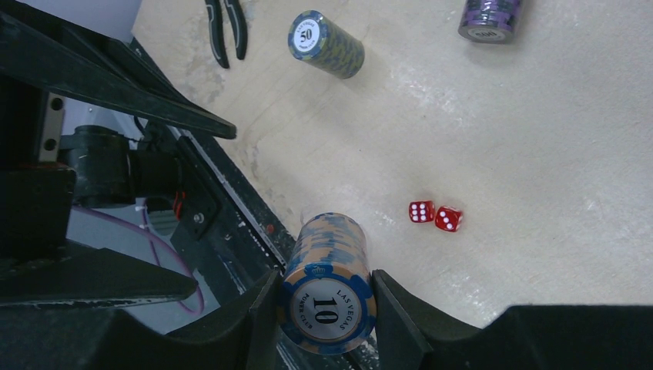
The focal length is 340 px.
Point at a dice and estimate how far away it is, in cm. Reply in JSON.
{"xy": [420, 210], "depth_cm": 27.5}
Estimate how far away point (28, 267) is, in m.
0.140
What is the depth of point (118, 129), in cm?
54.4
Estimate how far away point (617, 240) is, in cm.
22.0
